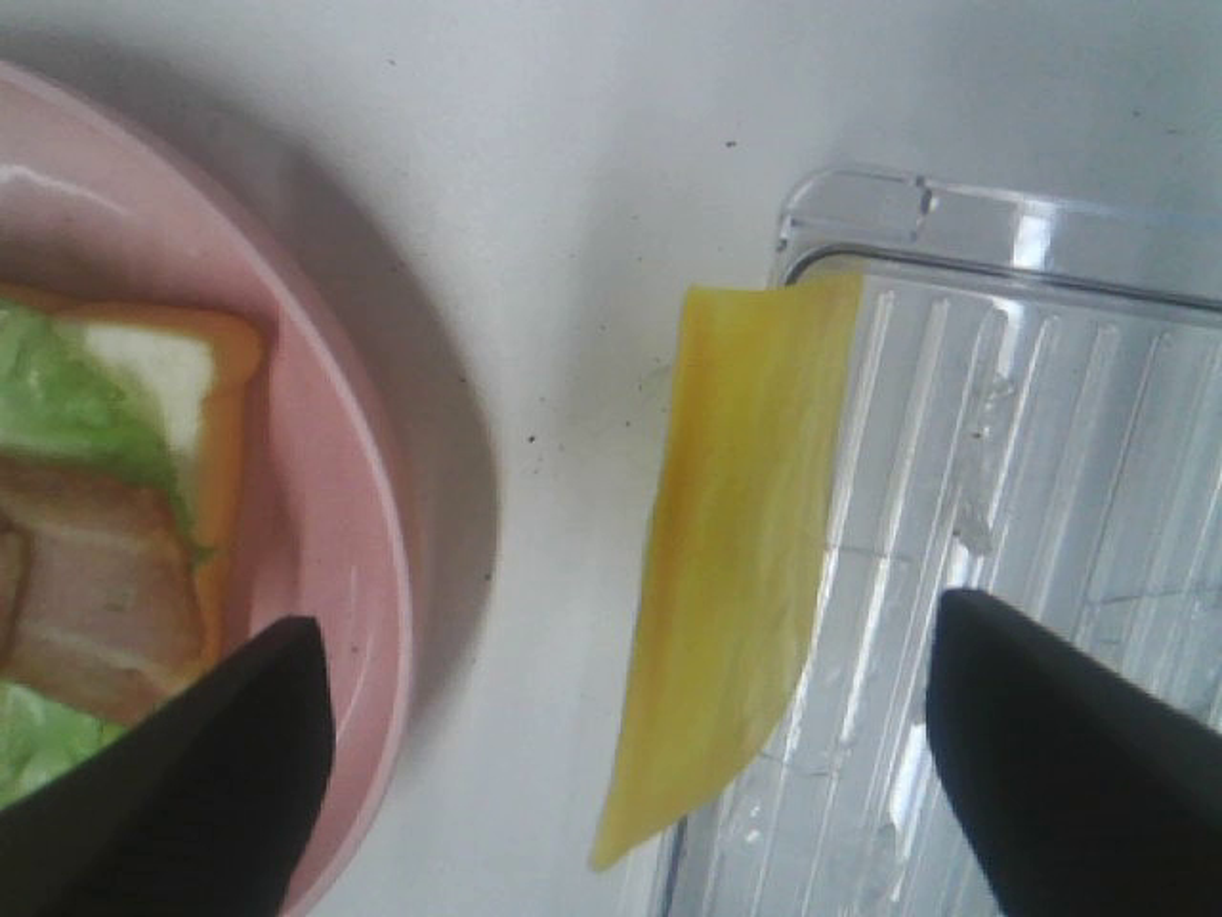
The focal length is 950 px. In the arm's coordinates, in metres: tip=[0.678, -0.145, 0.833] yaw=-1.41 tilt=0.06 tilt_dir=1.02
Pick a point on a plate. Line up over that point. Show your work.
Plate: at (107, 218)
Going straight down, the gripper lands at: (620, 437)
Gap right in the image ≈ -0.103 m
Gap up in the image ≈ 0.044 m
Image right, in the arm's axes = (cos(yaw), sin(yaw)) = (cos(-1.41), sin(-1.41)) = (0.160, -0.987)
Image up, in the arm's axes = (-sin(yaw), cos(yaw)) = (0.987, 0.160)
Move = gap right × image right + gap up × image up = -0.103 × (0.160, -0.987) + 0.044 × (0.987, 0.160) = (0.027, 0.109) m
Goal = tip + move = (0.678, -0.145) + (0.027, 0.109) = (0.705, -0.036) m
Length of the move = √(0.027² + 0.109²) = 0.112 m
Lined up to begin with (within 0.02 m)? 0.112 ≥ 0.02, so no
